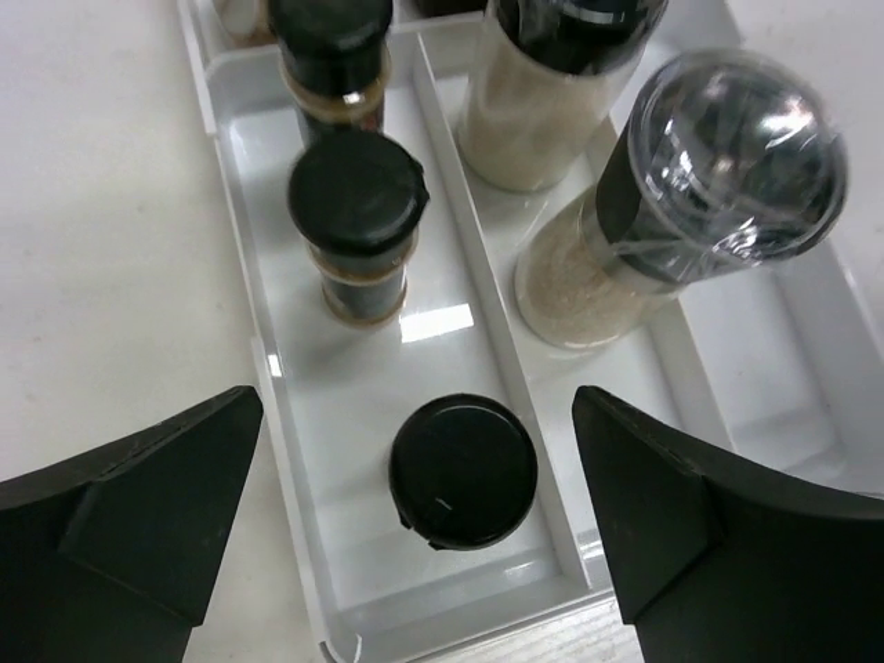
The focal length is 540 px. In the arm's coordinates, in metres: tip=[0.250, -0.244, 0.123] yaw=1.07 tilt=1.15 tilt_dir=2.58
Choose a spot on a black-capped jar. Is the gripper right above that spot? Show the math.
Black-capped jar: at (333, 40)
Where the gripper would land: (414, 399)
Offset right in the image ≈ -0.027 m
Offset up in the image ≈ 0.110 m
Image right, in the arm's axes = (cos(yaw), sin(yaw)) = (cos(1.07), sin(1.07)) = (0.480, 0.877)
Image up, in the arm's axes = (-sin(yaw), cos(yaw)) = (-0.877, 0.480)
Move = offset right · image right + offset up · image up = -0.027 · (0.480, 0.877) + 0.110 · (-0.877, 0.480) = (-0.109, 0.029) m
Target = tip + move = (0.250, -0.244) + (-0.109, 0.029) = (0.141, -0.215) m
Length of the move = √((-0.109)² + 0.029²) = 0.113 m
Lined up (within 0.02 m)? 0.113 ≥ 0.02, so no
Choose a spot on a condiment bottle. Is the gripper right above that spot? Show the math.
Condiment bottle: at (723, 180)
Where the gripper would land: (414, 399)
Offset right in the image ≈ 0.076 m
Offset up in the image ≈ 0.052 m
Image right, in the arm's axes = (cos(yaw), sin(yaw)) = (cos(1.07), sin(1.07)) = (0.480, 0.877)
Image up, in the arm's axes = (-sin(yaw), cos(yaw)) = (-0.877, 0.480)
Move = offset right · image right + offset up · image up = 0.076 · (0.480, 0.877) + 0.052 · (-0.877, 0.480) = (-0.009, 0.092) m
Target = tip + move = (0.250, -0.244) + (-0.009, 0.092) = (0.241, -0.152) m
Length of the move = √((-0.009)² + 0.092²) = 0.092 m
Lined up (within 0.02 m)? 0.092 ≥ 0.02, so no
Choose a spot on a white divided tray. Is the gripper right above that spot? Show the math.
White divided tray: at (763, 365)
Where the gripper would land: (414, 399)
Offset right in the image ≈ 0.190 m
Offset up in the image ≈ 0.034 m
Image right, in the arm's axes = (cos(yaw), sin(yaw)) = (cos(1.07), sin(1.07)) = (0.480, 0.877)
Image up, in the arm's axes = (-sin(yaw), cos(yaw)) = (-0.877, 0.480)
Move = offset right · image right + offset up · image up = 0.190 · (0.480, 0.877) + 0.034 · (-0.877, 0.480) = (0.061, 0.183) m
Target = tip + move = (0.250, -0.244) + (0.061, 0.183) = (0.311, -0.061) m
Length of the move = √(0.061² + 0.183²) = 0.193 m
Lined up (within 0.02 m)? 0.193 ≥ 0.02, so no
